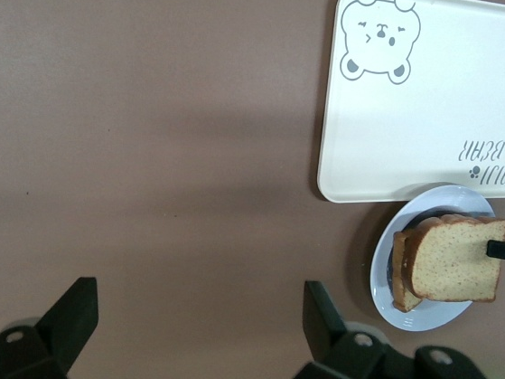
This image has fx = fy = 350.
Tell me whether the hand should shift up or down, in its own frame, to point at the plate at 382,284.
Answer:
Down.
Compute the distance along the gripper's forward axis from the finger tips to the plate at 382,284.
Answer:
Roughly 30.3 centimetres.
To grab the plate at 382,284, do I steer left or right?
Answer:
Right.
